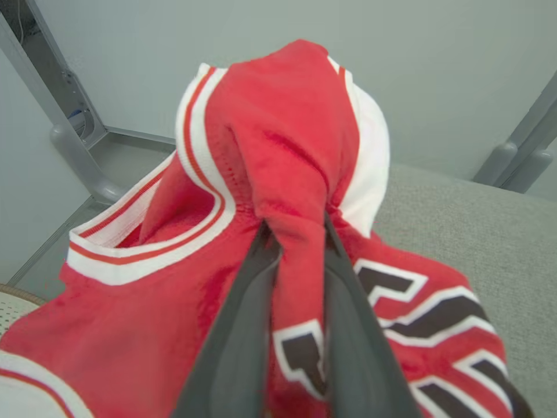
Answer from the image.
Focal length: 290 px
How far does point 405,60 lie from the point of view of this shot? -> 45.2 centimetres.
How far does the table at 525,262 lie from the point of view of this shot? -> 20.9 centimetres.
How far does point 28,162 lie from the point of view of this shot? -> 48.1 centimetres.
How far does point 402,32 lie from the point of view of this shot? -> 42.2 centimetres.
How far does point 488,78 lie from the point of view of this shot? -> 43.2 centimetres.
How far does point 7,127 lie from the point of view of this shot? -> 43.4 centimetres.
